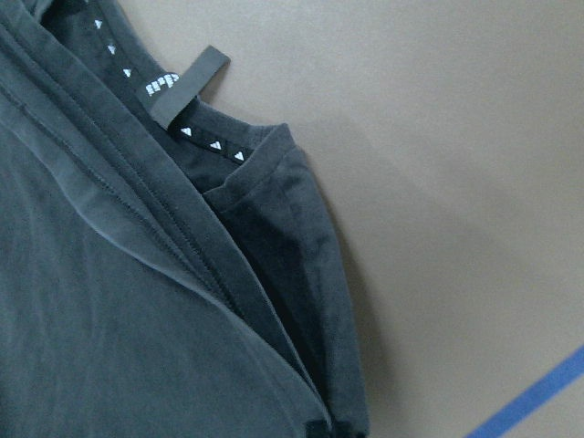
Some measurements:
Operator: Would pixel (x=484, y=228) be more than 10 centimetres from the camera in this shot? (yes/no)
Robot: yes
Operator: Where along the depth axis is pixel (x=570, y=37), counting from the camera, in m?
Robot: That's 0.204 metres.
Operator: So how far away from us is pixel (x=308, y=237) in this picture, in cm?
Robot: Depth: 21.1 centimetres.
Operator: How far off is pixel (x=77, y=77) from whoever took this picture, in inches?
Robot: 9.6 inches from the camera.
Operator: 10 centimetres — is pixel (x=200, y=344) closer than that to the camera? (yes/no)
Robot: no
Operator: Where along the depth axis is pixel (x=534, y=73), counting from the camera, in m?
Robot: 0.208 metres from the camera.
